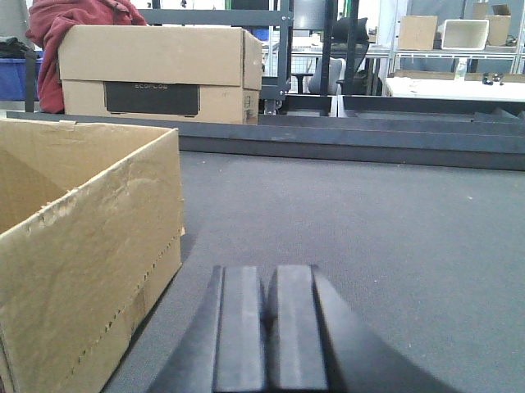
- Would getting the red garment at pixel (52, 16) to the blue bin at pixel (11, 67) involve moving it closer to the camera or farther from the camera?
- Farther
- Hey, quick question: would the carton at pixel (162, 73) be narrow enough for the gripper if the fingers open to 9.2 cm?
- No
- i want the blue bin at pixel (11, 67) where the carton at pixel (162, 73) is. how far left/right, up/down and forward/back in camera terms?
- Right 68.8 cm, then down 16.2 cm, then back 52.9 cm
